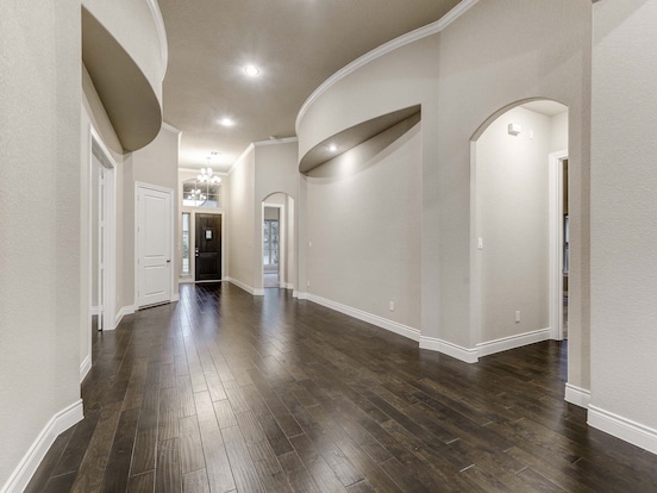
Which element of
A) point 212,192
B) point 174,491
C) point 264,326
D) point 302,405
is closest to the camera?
point 174,491

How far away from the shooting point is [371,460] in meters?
1.80

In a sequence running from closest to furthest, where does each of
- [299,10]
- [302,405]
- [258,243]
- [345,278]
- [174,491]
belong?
1. [174,491]
2. [302,405]
3. [299,10]
4. [345,278]
5. [258,243]

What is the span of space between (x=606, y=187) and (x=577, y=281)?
2.32ft

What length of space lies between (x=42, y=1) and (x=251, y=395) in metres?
2.81

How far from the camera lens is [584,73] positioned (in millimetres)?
2338

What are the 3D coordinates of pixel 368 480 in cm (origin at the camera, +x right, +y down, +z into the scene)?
(20, 118, 164)

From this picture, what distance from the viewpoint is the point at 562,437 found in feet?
6.64

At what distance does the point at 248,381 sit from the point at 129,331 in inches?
101

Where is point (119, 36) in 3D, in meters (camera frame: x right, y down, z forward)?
(-1.63, -1.63, 2.50)

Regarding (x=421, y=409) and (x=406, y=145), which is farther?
(x=406, y=145)

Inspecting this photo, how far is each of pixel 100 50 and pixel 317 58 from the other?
2491 mm

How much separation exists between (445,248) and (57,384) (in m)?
3.41

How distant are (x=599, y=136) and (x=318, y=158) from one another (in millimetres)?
4532

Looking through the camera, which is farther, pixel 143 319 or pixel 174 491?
pixel 143 319

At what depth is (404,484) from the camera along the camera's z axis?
1619 mm

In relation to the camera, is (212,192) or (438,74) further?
(212,192)

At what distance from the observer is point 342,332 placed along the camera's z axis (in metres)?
4.41

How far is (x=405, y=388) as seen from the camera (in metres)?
2.70

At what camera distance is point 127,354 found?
3.50m

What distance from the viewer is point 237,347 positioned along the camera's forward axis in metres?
3.76

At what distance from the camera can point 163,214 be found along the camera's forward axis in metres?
6.34

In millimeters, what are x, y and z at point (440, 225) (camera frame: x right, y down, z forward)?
(1221, -227, 3538)
